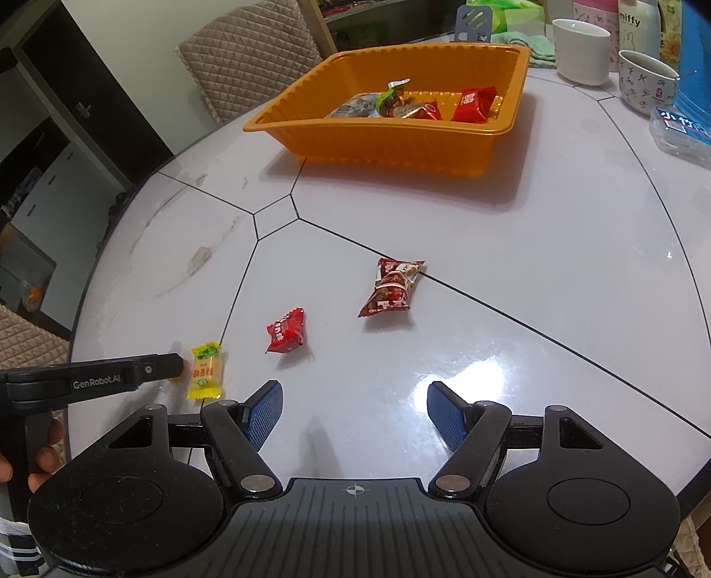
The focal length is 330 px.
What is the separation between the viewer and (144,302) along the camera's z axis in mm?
334

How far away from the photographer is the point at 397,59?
346 millimetres

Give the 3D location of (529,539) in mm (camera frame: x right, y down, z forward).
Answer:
(28, 38, 39)

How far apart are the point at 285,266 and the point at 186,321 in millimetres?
113

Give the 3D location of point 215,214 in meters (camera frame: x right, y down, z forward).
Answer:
(-0.169, -0.112, 0.367)

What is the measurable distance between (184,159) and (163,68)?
918 mm

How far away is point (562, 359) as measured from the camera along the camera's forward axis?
17.3 cm

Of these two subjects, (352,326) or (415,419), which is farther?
(352,326)

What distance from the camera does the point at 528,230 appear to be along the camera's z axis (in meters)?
0.224

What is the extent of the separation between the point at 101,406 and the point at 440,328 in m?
0.360

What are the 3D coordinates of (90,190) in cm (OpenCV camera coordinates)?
(-227.6, -100.7, 206.2)

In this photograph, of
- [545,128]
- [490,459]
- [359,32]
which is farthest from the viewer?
[359,32]

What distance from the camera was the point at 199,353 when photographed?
0.818 feet

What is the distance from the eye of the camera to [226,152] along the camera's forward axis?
45.6 centimetres

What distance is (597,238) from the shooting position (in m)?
0.201

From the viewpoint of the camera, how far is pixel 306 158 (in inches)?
14.23

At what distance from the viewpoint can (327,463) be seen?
7.45 inches

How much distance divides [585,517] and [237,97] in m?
1.281

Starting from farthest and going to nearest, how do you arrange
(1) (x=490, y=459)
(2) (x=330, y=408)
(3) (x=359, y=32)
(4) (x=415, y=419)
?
(3) (x=359, y=32), (2) (x=330, y=408), (4) (x=415, y=419), (1) (x=490, y=459)

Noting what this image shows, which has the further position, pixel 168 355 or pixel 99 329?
pixel 99 329

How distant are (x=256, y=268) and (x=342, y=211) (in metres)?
0.094

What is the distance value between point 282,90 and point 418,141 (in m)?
1.015
